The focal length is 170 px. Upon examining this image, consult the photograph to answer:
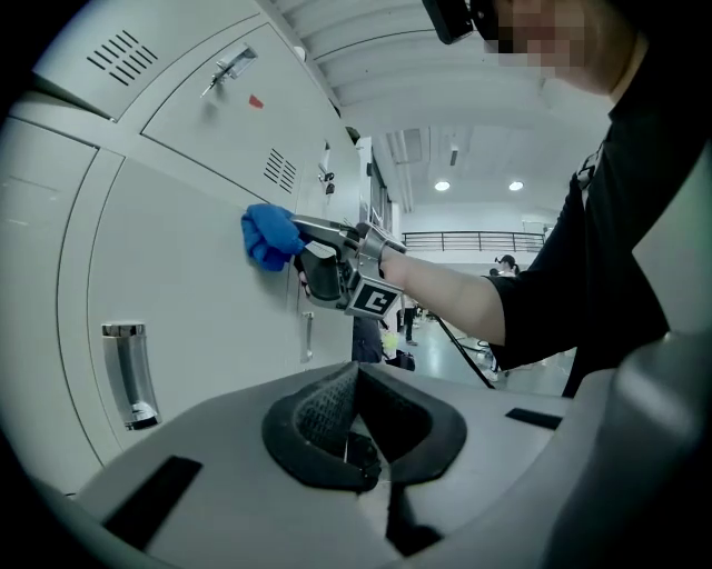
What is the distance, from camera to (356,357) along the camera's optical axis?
927 millimetres

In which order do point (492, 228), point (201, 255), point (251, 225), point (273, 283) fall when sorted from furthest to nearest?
point (492, 228)
point (273, 283)
point (251, 225)
point (201, 255)

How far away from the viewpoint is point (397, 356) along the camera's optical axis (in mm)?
1564

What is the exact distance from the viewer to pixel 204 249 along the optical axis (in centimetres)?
15.1

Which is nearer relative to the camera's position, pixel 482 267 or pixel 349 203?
pixel 349 203

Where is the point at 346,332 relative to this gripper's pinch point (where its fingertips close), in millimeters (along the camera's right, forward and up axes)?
(-41, 418, -107)

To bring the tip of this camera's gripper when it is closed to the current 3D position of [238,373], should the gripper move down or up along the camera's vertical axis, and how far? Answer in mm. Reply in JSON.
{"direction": "down", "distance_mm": 72}

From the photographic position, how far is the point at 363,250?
0.22m

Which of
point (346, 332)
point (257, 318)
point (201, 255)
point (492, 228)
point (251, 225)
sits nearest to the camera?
point (201, 255)

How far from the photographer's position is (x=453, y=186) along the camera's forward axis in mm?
4628

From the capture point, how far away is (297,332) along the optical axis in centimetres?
30.9

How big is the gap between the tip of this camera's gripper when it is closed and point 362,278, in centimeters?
9.5

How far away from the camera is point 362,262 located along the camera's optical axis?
0.20 m

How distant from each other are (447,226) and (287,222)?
6314mm

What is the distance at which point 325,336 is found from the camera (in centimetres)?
40.6

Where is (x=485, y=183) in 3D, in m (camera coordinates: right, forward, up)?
(4.260, 4.274, 3.303)

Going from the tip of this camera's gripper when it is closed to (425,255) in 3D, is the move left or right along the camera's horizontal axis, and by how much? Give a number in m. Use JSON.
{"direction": "right", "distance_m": 2.391}

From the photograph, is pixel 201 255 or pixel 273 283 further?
pixel 273 283

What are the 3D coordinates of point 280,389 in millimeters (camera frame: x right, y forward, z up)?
(-38, 71, -53)

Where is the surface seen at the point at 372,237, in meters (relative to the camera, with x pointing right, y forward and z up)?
(0.021, 0.226, 0.064)

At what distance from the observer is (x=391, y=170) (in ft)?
13.29

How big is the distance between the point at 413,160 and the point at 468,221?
2810mm

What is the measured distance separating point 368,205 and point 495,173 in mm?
4932

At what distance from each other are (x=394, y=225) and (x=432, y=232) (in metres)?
1.42

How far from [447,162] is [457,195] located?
1.46 m

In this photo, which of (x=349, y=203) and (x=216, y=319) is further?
(x=349, y=203)

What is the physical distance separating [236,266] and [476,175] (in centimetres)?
631.2
